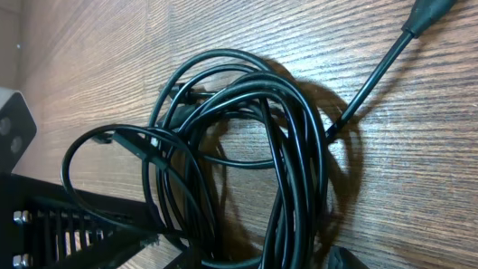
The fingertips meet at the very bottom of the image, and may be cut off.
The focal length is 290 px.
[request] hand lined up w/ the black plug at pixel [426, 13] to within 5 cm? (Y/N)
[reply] N
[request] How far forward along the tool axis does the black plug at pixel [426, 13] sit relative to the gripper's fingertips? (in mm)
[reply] 33 mm
